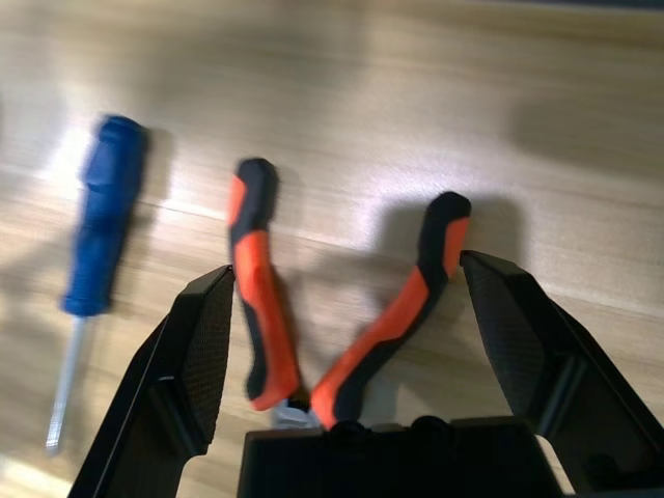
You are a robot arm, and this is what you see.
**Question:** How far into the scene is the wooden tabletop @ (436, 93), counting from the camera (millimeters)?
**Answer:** Roughly 173 mm.

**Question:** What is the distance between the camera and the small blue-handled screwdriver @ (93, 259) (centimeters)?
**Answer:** About 18.2 cm from the camera.

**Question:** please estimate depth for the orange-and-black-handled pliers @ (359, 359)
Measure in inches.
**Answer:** Maybe 6.3 in.

